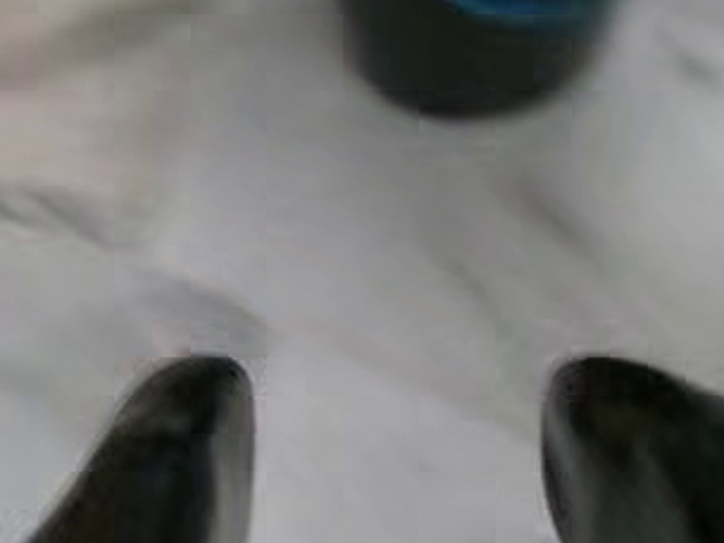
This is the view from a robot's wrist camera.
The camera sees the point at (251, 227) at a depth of 83 centimetres.
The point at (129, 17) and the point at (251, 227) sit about 24 centimetres from each other.
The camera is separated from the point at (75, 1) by 91 centimetres.
